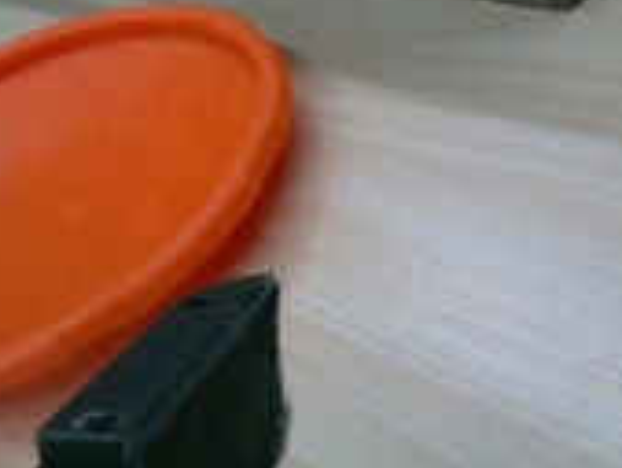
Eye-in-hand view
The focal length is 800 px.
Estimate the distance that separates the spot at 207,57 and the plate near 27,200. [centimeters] Estimated: 6.9 cm.
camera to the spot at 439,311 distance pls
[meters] Roughly 0.174 m.
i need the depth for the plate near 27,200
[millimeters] The camera is 262 mm from the plate near 27,200.
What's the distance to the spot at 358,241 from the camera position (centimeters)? Close to 19.8 cm.
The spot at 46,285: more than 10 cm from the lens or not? yes
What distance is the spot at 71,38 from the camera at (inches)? Roughly 11.8 in.
